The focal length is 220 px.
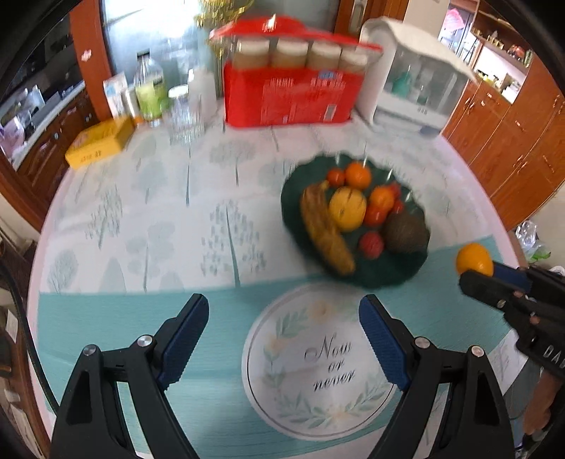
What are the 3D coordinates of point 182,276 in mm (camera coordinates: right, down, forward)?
(-125, 47, 253)

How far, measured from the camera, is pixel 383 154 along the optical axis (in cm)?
41.0

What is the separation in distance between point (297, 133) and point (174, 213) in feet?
0.943

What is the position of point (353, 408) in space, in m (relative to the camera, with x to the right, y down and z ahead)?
(0.086, 0.202, 0.190)

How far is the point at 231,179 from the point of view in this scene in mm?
334

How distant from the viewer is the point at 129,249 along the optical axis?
0.261 meters

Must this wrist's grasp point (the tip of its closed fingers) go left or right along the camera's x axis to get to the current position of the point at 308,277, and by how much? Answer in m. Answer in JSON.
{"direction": "right", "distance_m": 0.035}

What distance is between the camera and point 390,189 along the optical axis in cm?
30.9

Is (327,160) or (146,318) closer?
(146,318)

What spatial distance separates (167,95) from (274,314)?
0.516 metres

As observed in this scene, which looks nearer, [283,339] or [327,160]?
[283,339]

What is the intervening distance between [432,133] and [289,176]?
472 mm

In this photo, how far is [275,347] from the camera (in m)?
0.224

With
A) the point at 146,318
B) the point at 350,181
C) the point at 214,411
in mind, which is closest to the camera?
the point at 214,411

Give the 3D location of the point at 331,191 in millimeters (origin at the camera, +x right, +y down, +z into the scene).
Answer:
(79, -74, 329)

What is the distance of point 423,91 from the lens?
0.340m

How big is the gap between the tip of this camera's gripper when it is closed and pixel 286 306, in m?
0.126

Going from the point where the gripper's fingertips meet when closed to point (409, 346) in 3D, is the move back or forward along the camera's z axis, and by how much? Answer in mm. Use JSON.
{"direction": "back", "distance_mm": 63}

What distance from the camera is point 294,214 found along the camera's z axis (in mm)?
288

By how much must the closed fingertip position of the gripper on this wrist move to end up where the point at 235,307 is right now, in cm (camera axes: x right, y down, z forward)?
(-5.4, 4.5, 11.2)

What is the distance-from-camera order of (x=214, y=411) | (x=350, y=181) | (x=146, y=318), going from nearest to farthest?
(x=214, y=411), (x=146, y=318), (x=350, y=181)

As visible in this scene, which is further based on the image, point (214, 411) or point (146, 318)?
point (146, 318)

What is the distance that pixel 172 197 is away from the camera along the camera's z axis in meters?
0.308

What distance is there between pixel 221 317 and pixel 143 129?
1.575 ft

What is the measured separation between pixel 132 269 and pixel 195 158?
22.2 centimetres

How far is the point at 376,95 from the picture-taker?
1.209 feet

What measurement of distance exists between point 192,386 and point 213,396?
0.027 metres
